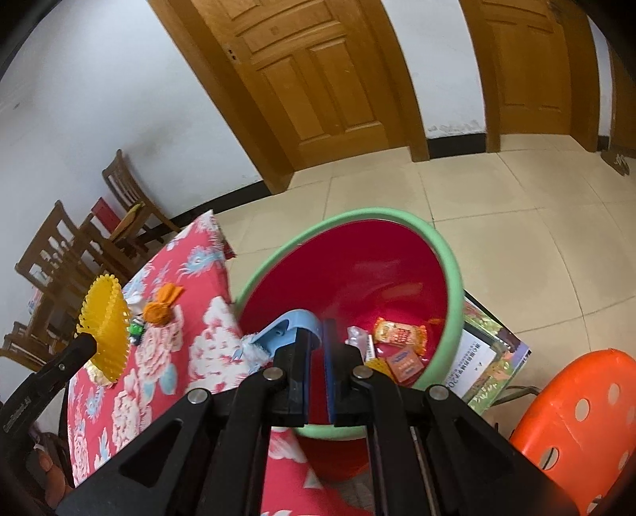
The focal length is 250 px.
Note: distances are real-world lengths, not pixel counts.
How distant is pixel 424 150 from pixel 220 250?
1.18 m

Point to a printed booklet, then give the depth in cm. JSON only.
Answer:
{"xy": [489, 349], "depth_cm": 31.6}

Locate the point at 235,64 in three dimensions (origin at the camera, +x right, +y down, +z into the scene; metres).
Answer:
(-0.468, -1.155, 1.005)

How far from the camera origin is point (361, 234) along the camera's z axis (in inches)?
11.63

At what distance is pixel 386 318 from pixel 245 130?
1.24 m

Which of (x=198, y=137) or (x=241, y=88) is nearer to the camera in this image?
(x=241, y=88)

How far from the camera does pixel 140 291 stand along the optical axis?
36.3 centimetres

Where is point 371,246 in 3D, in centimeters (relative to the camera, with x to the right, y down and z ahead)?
(6.9, -2.1, 30.2)

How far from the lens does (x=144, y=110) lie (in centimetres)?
104.7

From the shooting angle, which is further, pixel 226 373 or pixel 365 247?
pixel 365 247

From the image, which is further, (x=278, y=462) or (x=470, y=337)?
(x=470, y=337)

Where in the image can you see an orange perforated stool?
(572,417)

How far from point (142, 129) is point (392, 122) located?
162.0 centimetres

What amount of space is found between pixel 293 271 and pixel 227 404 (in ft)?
0.87

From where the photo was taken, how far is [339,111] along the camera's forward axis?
3.969 feet

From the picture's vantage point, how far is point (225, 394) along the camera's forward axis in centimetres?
6.9

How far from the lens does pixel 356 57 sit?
3.028ft

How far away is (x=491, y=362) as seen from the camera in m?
0.30

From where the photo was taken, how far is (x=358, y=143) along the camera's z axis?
1.35 metres
